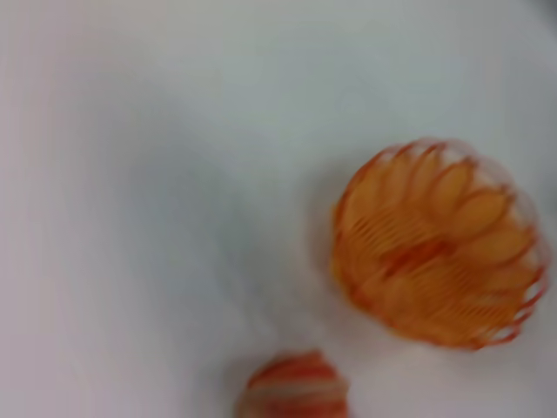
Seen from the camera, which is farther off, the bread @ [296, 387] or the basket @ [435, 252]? the basket
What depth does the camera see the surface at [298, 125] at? 37.6 centimeters
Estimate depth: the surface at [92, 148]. 29.1 centimeters
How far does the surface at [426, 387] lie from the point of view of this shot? 32.8 centimeters
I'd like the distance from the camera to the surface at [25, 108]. 28.2 centimeters
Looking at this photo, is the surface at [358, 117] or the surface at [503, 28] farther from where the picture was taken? the surface at [503, 28]
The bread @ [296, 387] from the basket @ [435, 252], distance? 17.0 centimeters
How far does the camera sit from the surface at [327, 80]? 41.5 centimeters
